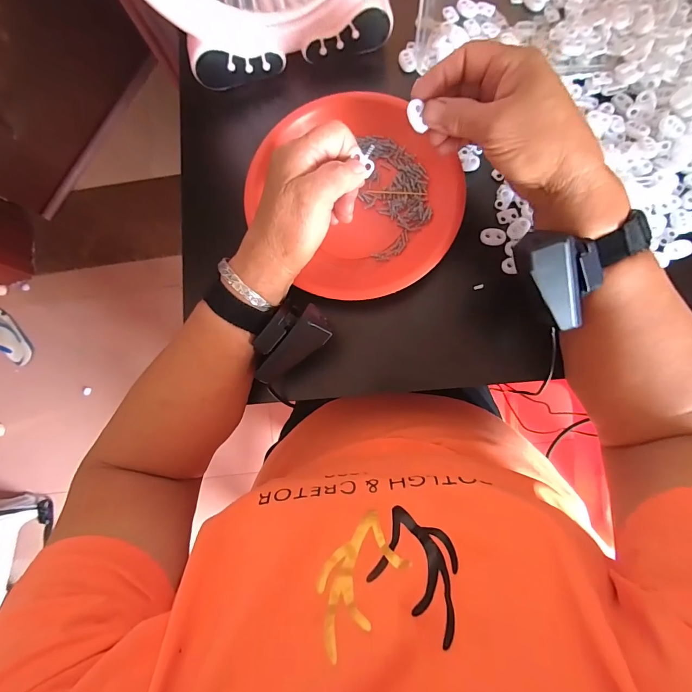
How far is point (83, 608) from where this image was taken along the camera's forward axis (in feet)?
0.605

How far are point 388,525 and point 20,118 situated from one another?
148.5 cm

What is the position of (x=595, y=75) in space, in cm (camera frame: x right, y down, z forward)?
(23.7, -25.7, 34.1)

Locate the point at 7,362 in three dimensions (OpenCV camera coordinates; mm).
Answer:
(-1092, 53, 1161)

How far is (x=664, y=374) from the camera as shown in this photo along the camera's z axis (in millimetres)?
241

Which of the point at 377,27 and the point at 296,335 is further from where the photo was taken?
the point at 377,27

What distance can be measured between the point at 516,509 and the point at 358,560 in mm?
100

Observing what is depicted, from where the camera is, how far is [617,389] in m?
0.264

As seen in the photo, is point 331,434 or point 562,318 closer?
point 562,318

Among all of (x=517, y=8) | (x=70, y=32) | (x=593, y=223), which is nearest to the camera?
(x=593, y=223)

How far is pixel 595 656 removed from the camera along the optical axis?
0.496 ft

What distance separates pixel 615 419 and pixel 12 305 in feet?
5.325

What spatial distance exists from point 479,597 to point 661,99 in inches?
17.30

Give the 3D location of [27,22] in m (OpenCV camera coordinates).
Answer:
(-0.842, -0.855, 0.950)

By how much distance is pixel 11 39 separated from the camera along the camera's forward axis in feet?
3.101

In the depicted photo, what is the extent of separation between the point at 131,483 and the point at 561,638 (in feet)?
0.939

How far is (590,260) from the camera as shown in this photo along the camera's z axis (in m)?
0.235

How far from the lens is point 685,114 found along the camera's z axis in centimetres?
32.1

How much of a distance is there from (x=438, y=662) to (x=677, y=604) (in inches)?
4.53

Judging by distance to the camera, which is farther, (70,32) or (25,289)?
(25,289)

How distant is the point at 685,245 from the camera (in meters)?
0.317

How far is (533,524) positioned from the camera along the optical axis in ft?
0.675

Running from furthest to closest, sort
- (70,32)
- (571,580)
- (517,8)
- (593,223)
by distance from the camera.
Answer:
(70,32) → (517,8) → (593,223) → (571,580)
